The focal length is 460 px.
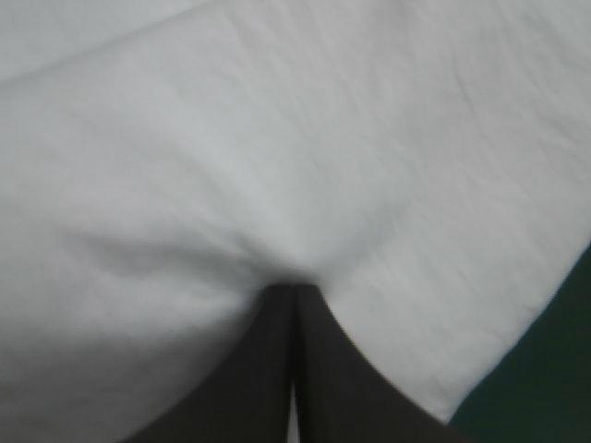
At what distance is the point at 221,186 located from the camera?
10.9 centimetres

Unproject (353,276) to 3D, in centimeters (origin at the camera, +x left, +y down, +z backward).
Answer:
(-1.8, 2.3, -13.3)

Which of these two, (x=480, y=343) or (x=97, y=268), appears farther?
(x=480, y=343)

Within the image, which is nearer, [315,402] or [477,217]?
[315,402]

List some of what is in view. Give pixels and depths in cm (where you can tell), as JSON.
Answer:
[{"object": "point", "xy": [298, 268]}, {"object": "white cloth", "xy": [278, 138], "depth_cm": 12.0}]

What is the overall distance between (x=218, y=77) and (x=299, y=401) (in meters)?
0.078

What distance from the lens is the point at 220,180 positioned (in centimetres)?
11.0

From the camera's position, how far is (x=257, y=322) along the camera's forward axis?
96 millimetres

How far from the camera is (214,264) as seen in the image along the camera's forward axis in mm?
111

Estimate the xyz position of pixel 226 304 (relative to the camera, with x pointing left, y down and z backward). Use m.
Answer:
(0.016, 0.026, -0.113)

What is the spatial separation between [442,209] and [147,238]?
93mm

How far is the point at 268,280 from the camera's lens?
117 mm

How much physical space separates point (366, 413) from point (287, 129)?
0.076 m

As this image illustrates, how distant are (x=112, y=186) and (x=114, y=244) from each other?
0.50 inches

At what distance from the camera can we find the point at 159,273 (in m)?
0.107

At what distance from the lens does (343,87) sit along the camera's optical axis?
132mm

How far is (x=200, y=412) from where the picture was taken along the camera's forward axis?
0.065m
